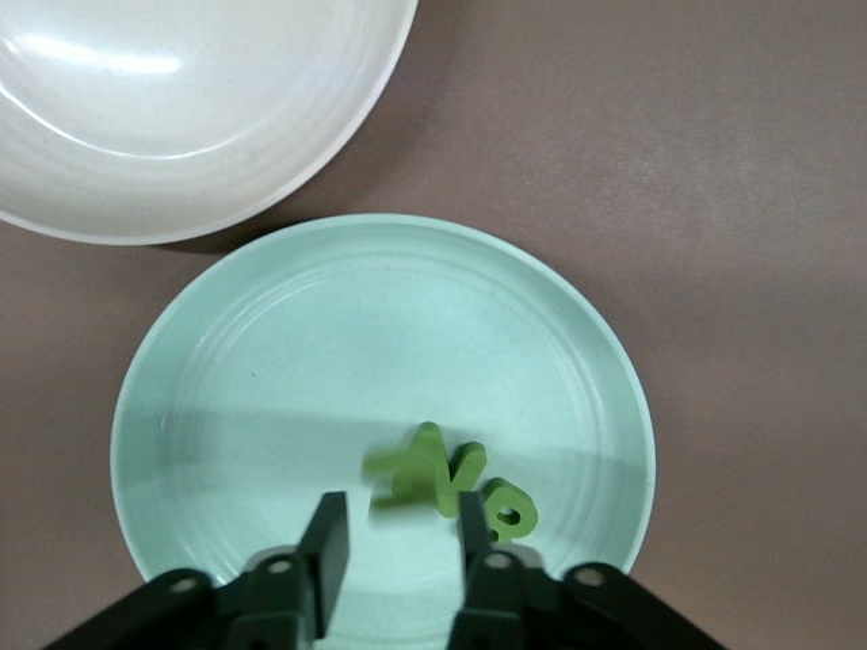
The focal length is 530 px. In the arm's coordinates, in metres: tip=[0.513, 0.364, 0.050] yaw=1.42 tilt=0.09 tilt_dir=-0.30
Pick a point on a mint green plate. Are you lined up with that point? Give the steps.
Mint green plate: pixel (342, 332)
Going straight down, the gripper lands at: (409, 453)
Offset right in the image ≈ -0.025 m
Offset up in the image ≈ 0.049 m
Image right, in the arm's axes = (cos(yaw), sin(yaw)) = (cos(1.42), sin(1.42)) = (0.150, 0.989)
Image up, in the arm's axes = (-sin(yaw), cos(yaw)) = (-0.989, 0.150)
Move = offset right × image right + offset up × image up = -0.025 × (0.150, 0.989) + 0.049 × (-0.989, 0.150) = (-0.052, -0.017) m
Goal = tip + move = (0.513, 0.364) + (-0.052, -0.017) = (0.461, 0.347) m
Distance to move = √((-0.052)² + (-0.017)²) = 0.055 m
Lined up (within 0.02 m)? 0.055 ≥ 0.02, so no
